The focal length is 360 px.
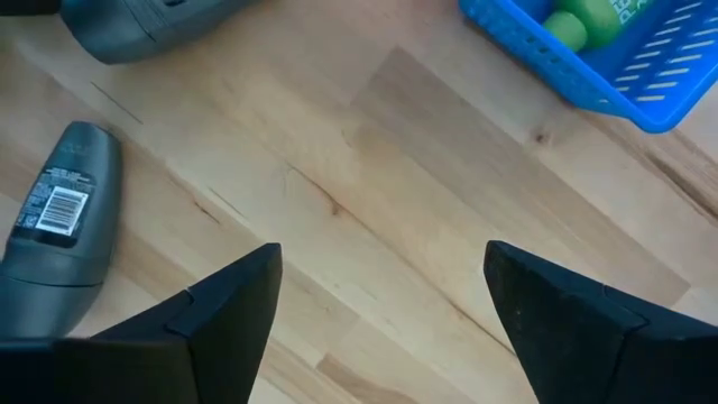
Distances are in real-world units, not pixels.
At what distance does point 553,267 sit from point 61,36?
10.53 inches

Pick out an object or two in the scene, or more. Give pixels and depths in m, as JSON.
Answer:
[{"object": "grey bottle", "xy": [56, 219], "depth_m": 0.182}]

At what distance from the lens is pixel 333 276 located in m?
0.216

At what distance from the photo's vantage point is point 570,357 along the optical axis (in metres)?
0.072

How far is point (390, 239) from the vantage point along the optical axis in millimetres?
212

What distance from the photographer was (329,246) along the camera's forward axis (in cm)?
21.4

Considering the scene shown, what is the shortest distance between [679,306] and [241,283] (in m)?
0.256

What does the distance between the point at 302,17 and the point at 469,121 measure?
10.8 centimetres

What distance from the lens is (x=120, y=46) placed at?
170mm

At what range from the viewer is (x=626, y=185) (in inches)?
8.04

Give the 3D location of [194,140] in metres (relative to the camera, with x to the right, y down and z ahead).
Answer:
(-0.094, -0.035, 0.209)

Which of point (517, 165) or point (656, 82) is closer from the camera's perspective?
point (656, 82)

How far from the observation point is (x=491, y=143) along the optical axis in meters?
0.204

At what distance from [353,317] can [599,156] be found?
16.7 cm

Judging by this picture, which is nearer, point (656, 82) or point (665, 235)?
point (656, 82)

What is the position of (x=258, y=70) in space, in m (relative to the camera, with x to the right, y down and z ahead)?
(-0.055, -0.074, 0.203)

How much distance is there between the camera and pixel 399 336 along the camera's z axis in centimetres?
21.9
